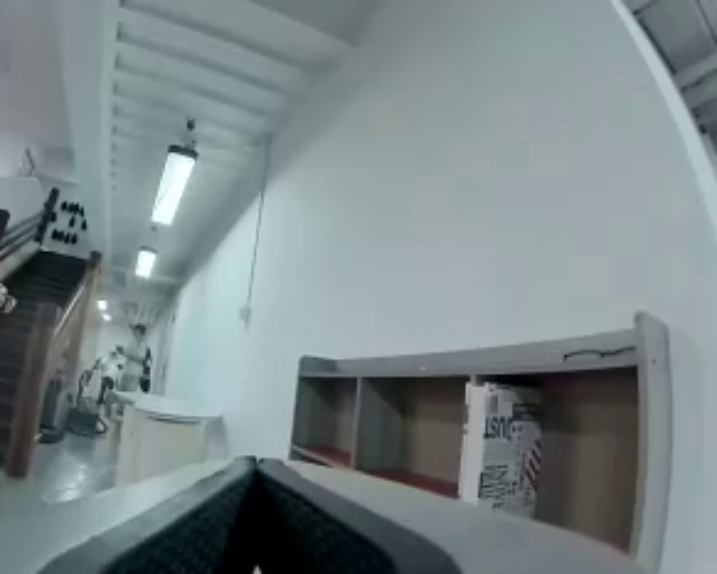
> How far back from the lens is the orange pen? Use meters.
I'd need a view that shows the orange pen, and this one doesn't.
> At which pixel can you see the printed carton, and how far away, in meters?
column 506, row 444, 0.542 m
